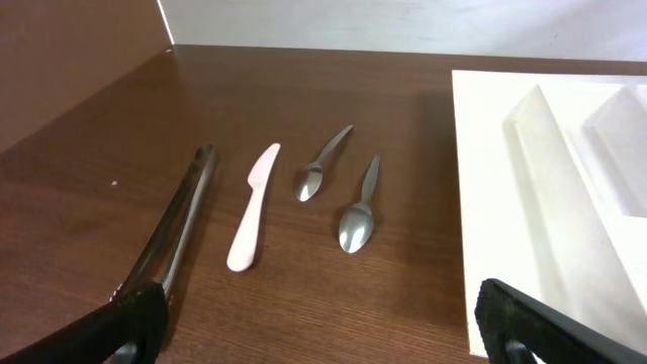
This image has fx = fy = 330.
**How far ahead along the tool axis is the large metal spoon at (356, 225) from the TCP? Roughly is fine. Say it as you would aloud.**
sixteen centimetres

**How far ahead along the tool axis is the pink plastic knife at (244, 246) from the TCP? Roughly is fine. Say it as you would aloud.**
fifteen centimetres

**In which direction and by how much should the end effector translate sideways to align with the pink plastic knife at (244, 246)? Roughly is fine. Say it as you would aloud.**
left: seven centimetres

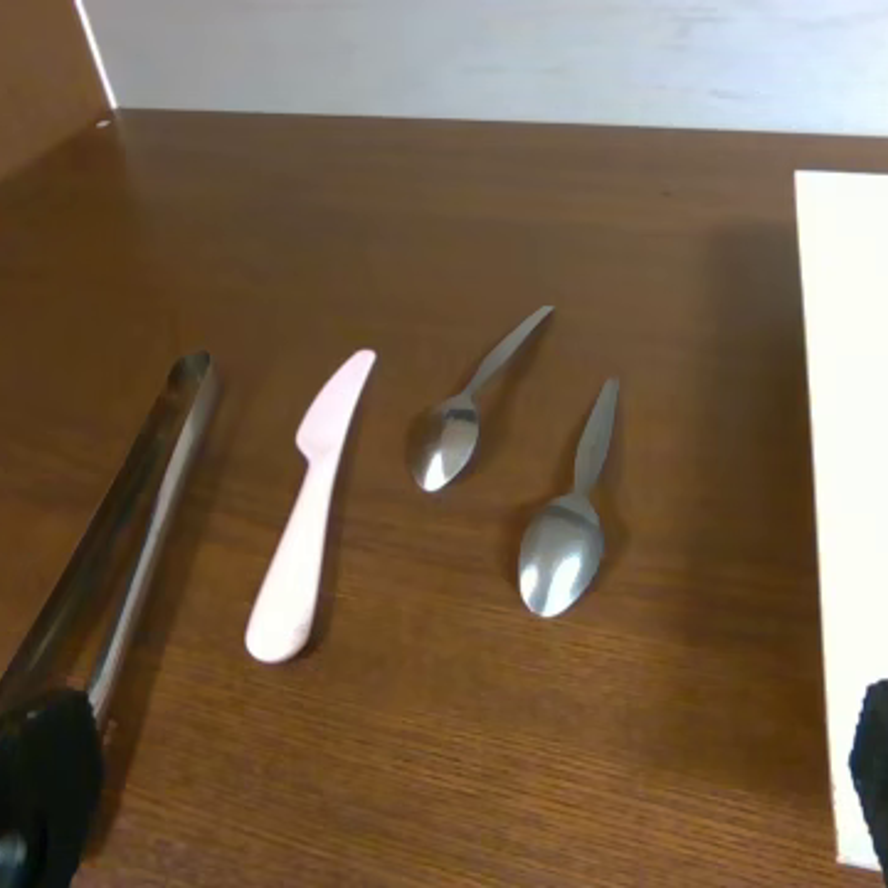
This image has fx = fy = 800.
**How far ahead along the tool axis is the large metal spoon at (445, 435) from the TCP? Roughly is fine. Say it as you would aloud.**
twenty-two centimetres

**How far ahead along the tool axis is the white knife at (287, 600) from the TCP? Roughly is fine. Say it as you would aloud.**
fifteen centimetres

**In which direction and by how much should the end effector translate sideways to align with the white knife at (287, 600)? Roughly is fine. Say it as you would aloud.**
left: seven centimetres

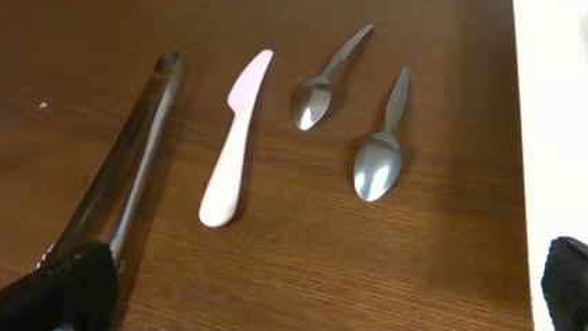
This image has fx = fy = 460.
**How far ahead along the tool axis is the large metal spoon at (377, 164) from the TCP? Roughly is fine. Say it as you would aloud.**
sixteen centimetres

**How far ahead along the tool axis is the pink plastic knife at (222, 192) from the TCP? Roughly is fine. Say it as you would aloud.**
fifteen centimetres

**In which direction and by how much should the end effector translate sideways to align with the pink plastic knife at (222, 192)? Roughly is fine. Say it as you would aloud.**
left: seven centimetres

